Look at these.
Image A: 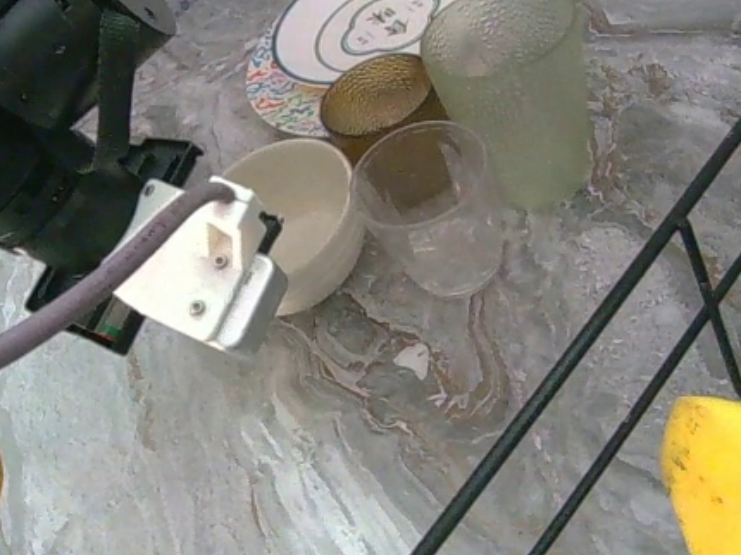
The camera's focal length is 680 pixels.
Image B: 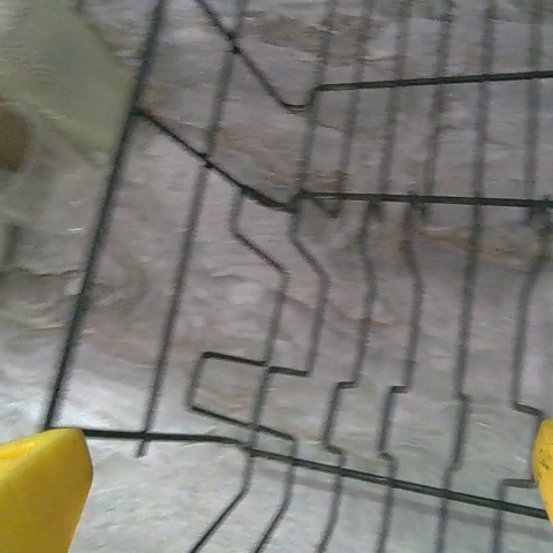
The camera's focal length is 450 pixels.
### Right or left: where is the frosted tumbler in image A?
right

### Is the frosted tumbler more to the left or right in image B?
left

